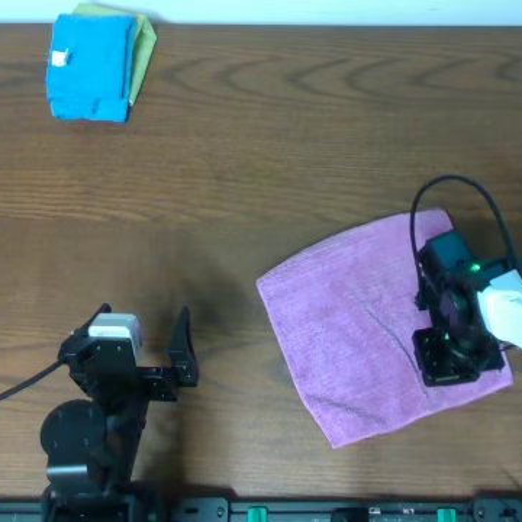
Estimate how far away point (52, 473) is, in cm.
55.9
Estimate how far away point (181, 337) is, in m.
0.711
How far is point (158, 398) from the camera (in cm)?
72.6
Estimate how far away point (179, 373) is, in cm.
71.7
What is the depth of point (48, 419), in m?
0.584
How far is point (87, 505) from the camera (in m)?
0.633
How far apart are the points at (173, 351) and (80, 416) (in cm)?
12.9
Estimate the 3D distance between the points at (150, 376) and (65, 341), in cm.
10.4
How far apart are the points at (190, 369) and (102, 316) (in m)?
0.129
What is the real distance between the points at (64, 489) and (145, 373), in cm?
13.6
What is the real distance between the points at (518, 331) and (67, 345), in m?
0.459
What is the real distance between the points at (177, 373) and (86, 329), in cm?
11.0
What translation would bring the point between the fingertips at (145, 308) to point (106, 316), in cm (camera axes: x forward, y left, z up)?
0.0, 4.5, -1.0
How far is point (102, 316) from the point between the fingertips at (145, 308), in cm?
4.8
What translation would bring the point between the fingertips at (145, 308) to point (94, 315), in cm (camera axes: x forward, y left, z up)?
-2.4, 5.0, -0.6
